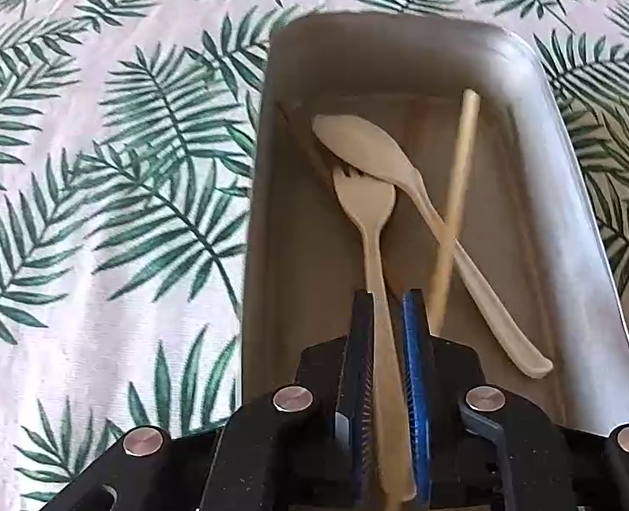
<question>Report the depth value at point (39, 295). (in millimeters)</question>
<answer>I'd say 198 mm.</answer>
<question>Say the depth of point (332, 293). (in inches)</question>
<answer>Roughly 7.8 in.</answer>
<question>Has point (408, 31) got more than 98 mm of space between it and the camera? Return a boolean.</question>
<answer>true</answer>
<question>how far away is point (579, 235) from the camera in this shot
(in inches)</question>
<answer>The depth is 6.4 in.</answer>
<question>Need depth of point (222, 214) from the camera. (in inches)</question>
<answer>Point (222, 214) sits about 8.5 in away.</answer>
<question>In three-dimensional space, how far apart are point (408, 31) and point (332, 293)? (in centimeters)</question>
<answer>I get 12.5 cm.</answer>
